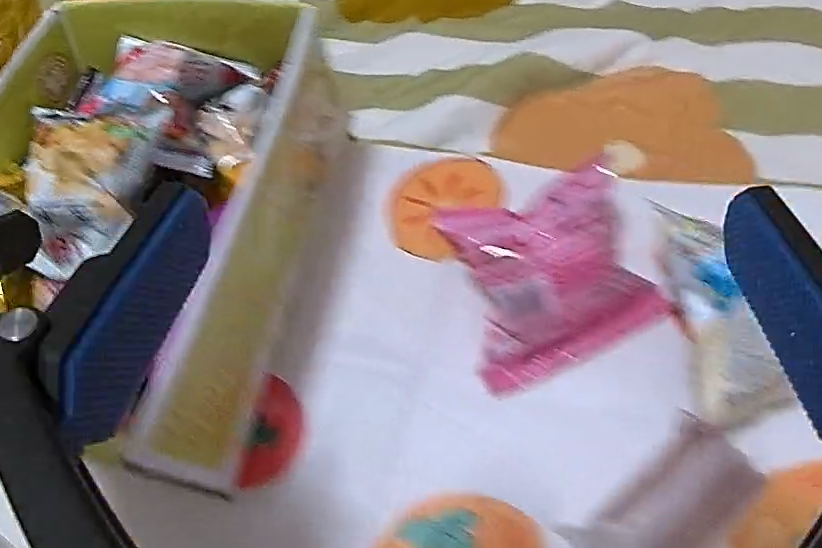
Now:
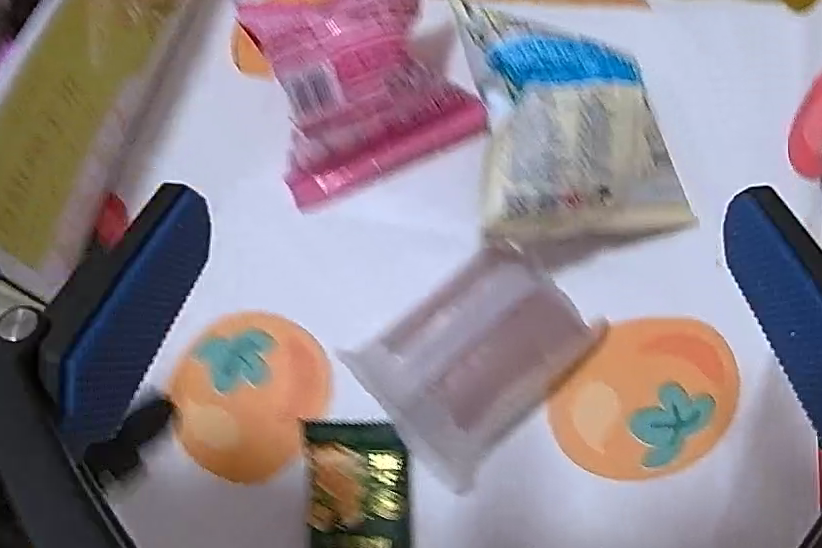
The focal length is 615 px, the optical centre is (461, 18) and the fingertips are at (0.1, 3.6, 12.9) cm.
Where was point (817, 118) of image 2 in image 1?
out of view
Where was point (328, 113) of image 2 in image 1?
[537, 318]
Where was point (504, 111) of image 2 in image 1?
[708, 316]
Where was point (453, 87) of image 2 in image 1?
[634, 277]
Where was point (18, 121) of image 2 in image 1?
[209, 342]
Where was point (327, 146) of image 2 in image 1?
[527, 343]
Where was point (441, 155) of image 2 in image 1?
[626, 340]
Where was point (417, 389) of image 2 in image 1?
out of view
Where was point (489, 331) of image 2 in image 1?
[695, 498]
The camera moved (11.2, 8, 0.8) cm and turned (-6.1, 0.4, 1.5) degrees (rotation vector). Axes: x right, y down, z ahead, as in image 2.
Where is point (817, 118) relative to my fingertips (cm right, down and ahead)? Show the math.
Match in image 1: out of view, so can't triangulate
Estimated depth: about 29.9 cm
Right of the camera: about 19.9 cm
Down from the camera: about 5.6 cm
From the fingertips = (right, down, depth) - fingertips = (19.9, 5.6, 29.9) - (0.1, 3.6, 12.9) = (19.8, 2.0, 17.0) cm
Would the fingertips close on that exact spot? no
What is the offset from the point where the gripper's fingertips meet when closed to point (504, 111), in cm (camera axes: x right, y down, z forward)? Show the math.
Match in image 1: (708, 316)
Lens distortion: too large to triangulate
Estimated depth: about 28.6 cm
Right of the camera = (x - centre x) * depth / focal length = (504 - 461) * 28.6 / 615 = 2.0 cm
Down from the camera = (y - centre y) * depth / focal length = (111 - 18) * 28.6 / 615 = 4.3 cm
From the fingertips = (right, down, depth) - fingertips = (2.0, 4.3, 28.6) - (0.1, 3.6, 12.9) = (1.9, 0.7, 15.7) cm
Would the fingertips close on that exact spot? no
